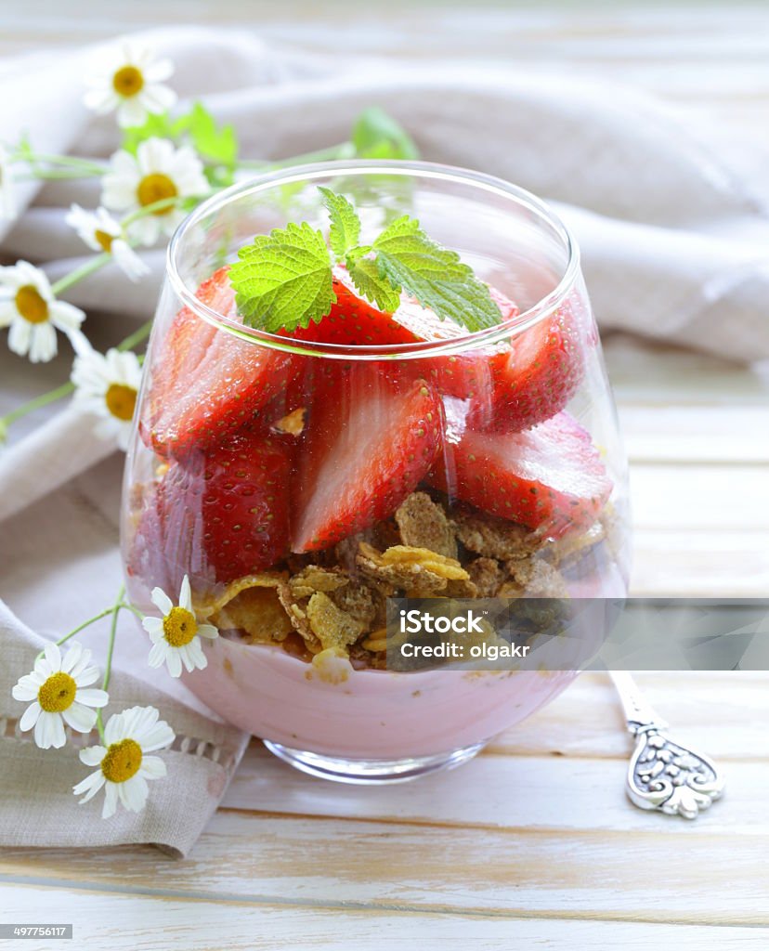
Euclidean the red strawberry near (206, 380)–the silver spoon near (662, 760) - 11.4 centimetres.
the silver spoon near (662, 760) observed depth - 34.6 centimetres.
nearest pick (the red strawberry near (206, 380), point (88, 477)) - The red strawberry near (206, 380).
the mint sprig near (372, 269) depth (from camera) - 31.3 centimetres.
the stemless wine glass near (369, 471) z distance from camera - 29.6 centimetres.
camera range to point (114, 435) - 41.2 centimetres.
